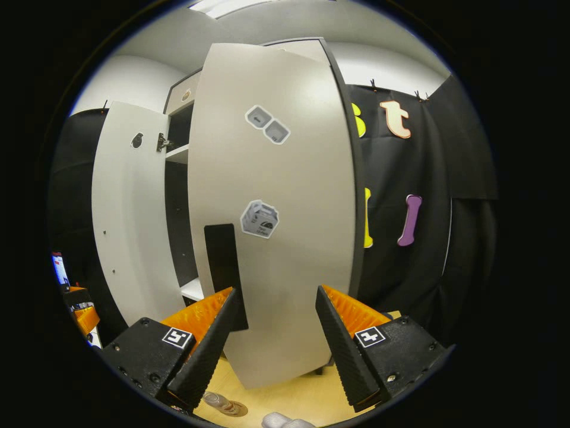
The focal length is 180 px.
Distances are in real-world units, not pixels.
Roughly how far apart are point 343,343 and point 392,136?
0.94 metres

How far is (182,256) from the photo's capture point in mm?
455

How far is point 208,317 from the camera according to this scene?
9.0 cm

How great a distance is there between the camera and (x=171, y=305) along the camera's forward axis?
1.204 ft

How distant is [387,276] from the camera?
732mm

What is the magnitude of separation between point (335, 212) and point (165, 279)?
460mm

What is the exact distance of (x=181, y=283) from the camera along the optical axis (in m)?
0.44

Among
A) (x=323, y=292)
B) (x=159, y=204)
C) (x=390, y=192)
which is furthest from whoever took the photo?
(x=390, y=192)

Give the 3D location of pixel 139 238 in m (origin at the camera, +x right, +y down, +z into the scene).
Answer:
(-0.344, 0.056, 0.313)

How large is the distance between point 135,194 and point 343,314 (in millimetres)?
456

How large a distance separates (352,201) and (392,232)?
591 millimetres

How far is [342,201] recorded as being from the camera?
0.917 feet

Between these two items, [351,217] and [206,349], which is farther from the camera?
[351,217]

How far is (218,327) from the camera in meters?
0.09

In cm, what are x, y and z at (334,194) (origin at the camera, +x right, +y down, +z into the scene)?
(7.8, -3.6, 27.5)

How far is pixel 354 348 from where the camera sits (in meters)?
0.06

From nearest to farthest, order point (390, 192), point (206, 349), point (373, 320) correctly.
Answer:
point (206, 349) → point (373, 320) → point (390, 192)

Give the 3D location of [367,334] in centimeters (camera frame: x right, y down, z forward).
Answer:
(4.6, 6.9, 6.3)

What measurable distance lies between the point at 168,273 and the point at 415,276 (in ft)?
3.54

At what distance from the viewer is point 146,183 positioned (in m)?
0.33

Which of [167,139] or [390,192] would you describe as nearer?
[167,139]

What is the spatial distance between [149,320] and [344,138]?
0.35 meters

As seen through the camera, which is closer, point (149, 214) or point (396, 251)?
point (149, 214)
